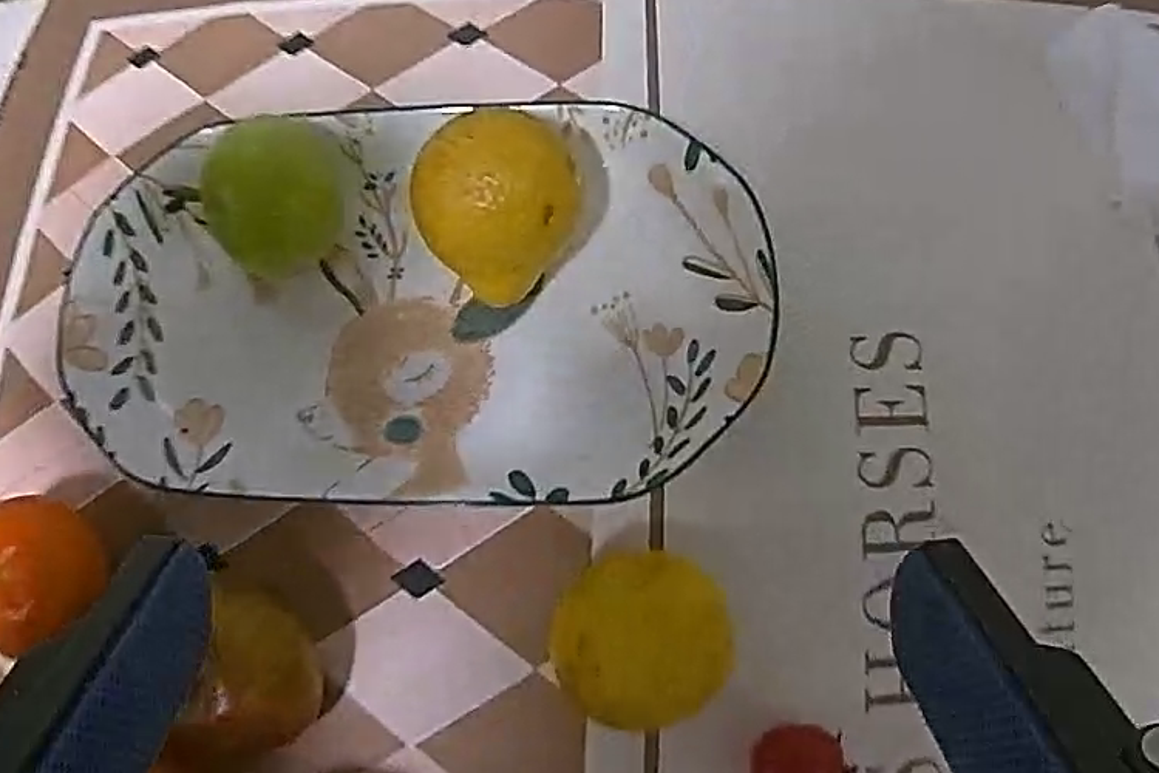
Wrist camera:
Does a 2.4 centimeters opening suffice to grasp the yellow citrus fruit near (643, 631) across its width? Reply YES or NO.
NO

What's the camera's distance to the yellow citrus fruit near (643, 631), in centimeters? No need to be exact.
27 centimeters

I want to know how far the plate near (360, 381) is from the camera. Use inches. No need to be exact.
14 inches

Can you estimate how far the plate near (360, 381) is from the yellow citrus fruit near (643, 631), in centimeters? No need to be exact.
14 centimeters

